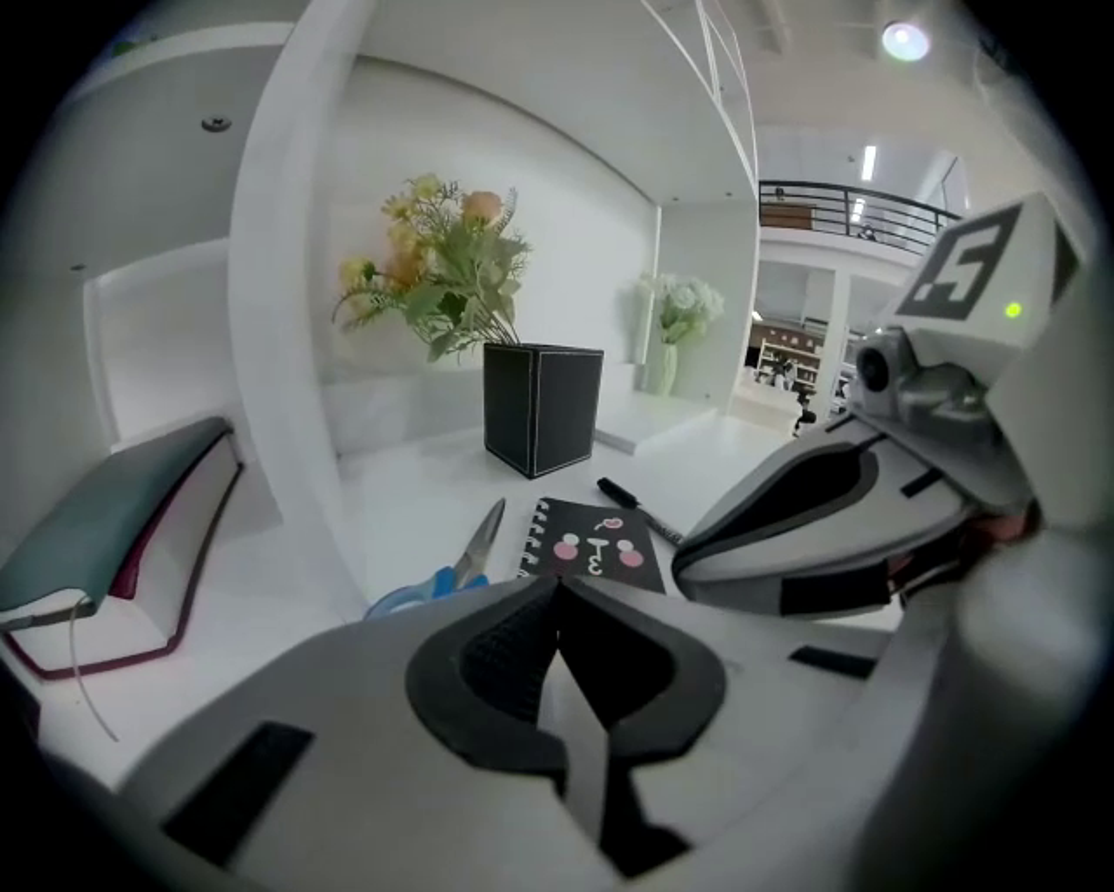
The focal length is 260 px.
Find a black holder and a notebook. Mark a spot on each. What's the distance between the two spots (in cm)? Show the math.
Black holder: pixel (540, 389), depth ≈ 21.1 cm
Notebook: pixel (570, 540), depth ≈ 15.8 cm
Difference in the image plane ≈ 10.8 cm
Depth difference = 21.1 − 15.8 = 5.3 cm
Distance = √(difference in the image plane² + depth difference²) = √(10.8² + 5.3²) = 12.0 cm
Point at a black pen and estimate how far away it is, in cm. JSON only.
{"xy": [610, 488], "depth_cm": 22.8}
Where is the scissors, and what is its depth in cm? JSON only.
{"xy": [465, 574], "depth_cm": 13.6}
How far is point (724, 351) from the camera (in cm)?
52.6
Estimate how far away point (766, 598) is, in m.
0.066
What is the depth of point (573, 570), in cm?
14.3
